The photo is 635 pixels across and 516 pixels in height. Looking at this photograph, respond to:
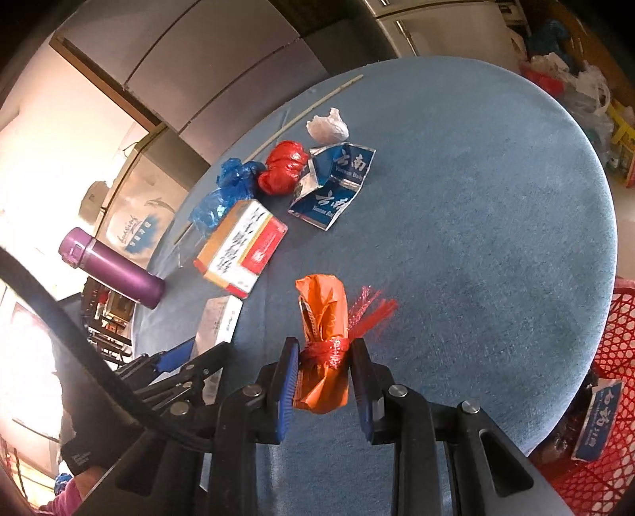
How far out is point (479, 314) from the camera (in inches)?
4.47

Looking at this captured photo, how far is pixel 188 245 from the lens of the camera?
40.0 cm

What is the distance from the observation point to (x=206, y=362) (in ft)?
0.56

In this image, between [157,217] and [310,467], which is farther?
[157,217]

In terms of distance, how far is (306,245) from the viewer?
0.21 m

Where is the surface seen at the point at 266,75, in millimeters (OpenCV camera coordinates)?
(-172, -640, 551)

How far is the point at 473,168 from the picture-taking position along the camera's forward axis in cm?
15.5

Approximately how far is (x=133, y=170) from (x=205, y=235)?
103.4cm

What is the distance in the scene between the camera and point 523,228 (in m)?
0.12

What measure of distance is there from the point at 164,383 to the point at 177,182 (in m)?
1.08

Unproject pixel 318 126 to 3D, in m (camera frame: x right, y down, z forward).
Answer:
(-0.004, -0.185, 0.255)

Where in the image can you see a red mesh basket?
(603,357)

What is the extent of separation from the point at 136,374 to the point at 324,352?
181 mm

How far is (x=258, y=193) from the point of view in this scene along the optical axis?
0.27 m

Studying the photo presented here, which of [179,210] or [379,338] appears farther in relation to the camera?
[179,210]

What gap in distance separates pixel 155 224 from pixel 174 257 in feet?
3.11

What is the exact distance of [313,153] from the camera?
0.705 feet

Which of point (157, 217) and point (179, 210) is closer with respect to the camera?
point (179, 210)
